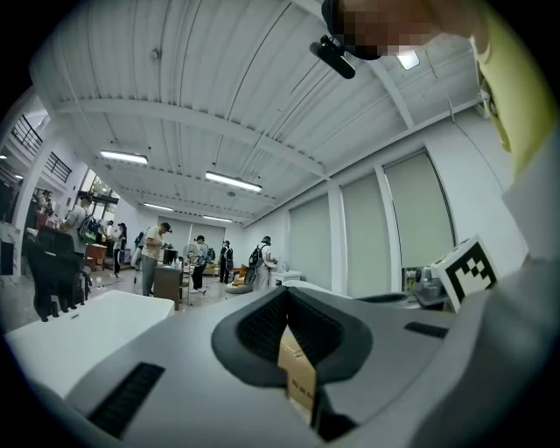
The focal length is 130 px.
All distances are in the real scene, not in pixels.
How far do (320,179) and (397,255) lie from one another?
6.488 feet

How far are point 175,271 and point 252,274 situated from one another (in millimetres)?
1665

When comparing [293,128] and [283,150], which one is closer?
[293,128]

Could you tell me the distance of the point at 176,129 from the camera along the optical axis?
4.953ft

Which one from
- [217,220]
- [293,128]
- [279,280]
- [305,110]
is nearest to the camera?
[305,110]

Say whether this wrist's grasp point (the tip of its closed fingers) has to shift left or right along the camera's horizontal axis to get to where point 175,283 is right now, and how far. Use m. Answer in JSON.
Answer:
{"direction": "left", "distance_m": 1.887}

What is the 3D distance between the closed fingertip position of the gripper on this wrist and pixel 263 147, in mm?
2162

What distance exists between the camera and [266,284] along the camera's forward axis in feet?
9.65

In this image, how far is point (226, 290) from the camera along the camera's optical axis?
3.52 metres

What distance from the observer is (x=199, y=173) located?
2742 mm

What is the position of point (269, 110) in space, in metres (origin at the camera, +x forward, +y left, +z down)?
(1.450, 0.186, -1.510)

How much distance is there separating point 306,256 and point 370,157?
2.47 m

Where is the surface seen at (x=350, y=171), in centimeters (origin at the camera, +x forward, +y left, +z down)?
(224.9, -127.3, -97.1)

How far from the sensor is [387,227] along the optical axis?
5.664 feet

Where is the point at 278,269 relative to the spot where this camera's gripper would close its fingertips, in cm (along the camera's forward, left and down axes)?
(333.0, 12.2, 120.6)

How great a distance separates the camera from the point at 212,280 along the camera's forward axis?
458.0cm

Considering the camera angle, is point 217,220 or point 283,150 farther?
point 217,220

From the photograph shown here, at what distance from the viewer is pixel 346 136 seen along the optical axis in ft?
5.82

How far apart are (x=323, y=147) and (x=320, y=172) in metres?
0.51

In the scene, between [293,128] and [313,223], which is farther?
[313,223]

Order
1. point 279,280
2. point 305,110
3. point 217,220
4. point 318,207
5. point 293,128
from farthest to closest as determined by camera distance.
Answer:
point 217,220
point 318,207
point 279,280
point 293,128
point 305,110

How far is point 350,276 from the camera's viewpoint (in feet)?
6.86

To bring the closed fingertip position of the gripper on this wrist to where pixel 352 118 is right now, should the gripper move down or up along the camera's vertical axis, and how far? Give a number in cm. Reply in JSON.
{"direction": "up", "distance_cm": 152.3}

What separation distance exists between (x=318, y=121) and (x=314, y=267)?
2742 mm

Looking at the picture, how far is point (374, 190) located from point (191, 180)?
402.5 centimetres

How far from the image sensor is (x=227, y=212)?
183.53 inches

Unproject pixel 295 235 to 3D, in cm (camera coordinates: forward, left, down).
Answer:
(356.9, -33.7, 34.3)
